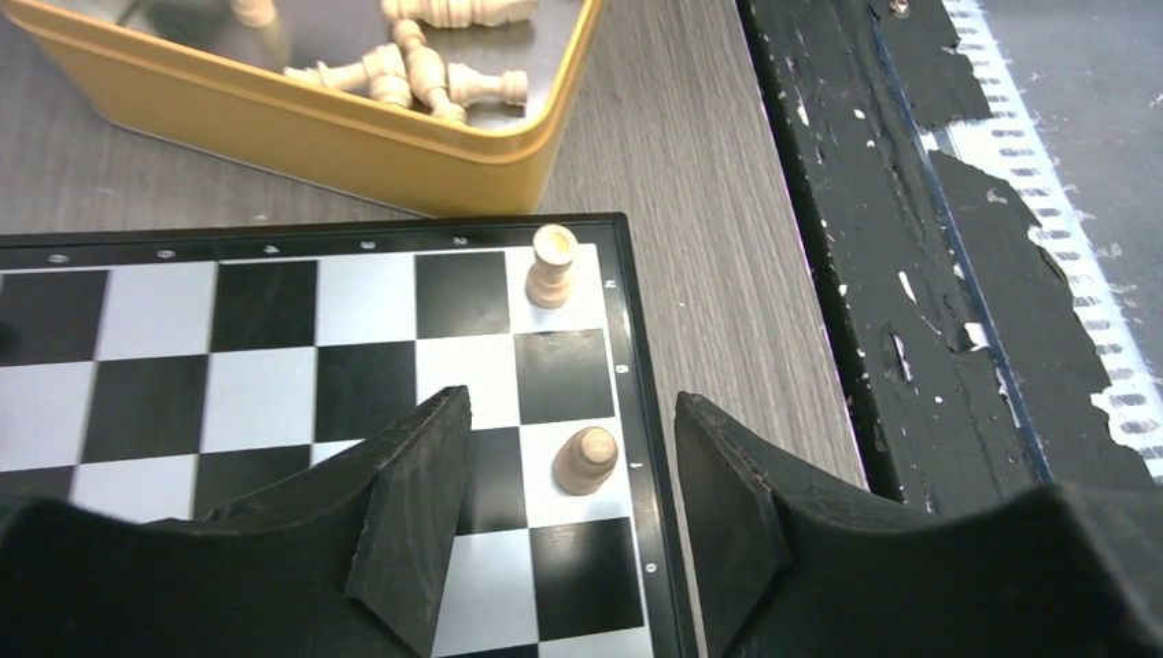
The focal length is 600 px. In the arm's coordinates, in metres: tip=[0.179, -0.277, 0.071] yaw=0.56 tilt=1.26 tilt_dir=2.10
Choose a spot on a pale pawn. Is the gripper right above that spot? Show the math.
Pale pawn: at (473, 88)
Spot straight below the gripper: (559, 439)
Offset right in the picture ≈ -0.036 m
Offset up in the picture ≈ 0.137 m
Picture right, in the arm's axes = (cos(yaw), sin(yaw)) = (cos(0.56), sin(0.56)) = (0.847, 0.531)
Picture up, in the arm's axes = (-sin(yaw), cos(yaw)) = (-0.531, 0.847)
Move = offset right × picture right + offset up × picture up = -0.036 × (0.847, 0.531) + 0.137 × (-0.531, 0.847) = (-0.103, 0.097) m
New position = tip + move = (0.179, -0.277) + (-0.103, 0.097) = (0.076, -0.180) m
Length of the move = √((-0.103)² + 0.097²) = 0.141 m
Lined up (within 0.02 m)? 0.141 ≥ 0.02, so no
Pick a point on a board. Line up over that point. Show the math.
Board: at (216, 352)
Spot straight below the gripper: (559, 439)
Offset right in the picture ≈ -0.109 m
Offset up in the picture ≈ 0.025 m
Picture right, in the arm's axes = (cos(yaw), sin(yaw)) = (cos(0.56), sin(0.56)) = (0.847, 0.531)
Picture up, in the arm's axes = (-sin(yaw), cos(yaw)) = (-0.531, 0.847)
Move = offset right × picture right + offset up × picture up = -0.109 × (0.847, 0.531) + 0.025 × (-0.531, 0.847) = (-0.106, -0.037) m
New position = tip + move = (0.179, -0.277) + (-0.106, -0.037) = (0.073, -0.314) m
Length of the move = √((-0.106)² + (-0.037)²) = 0.112 m
Lined up before the move (within 0.02 m)? 0.112 ≥ 0.02, so no
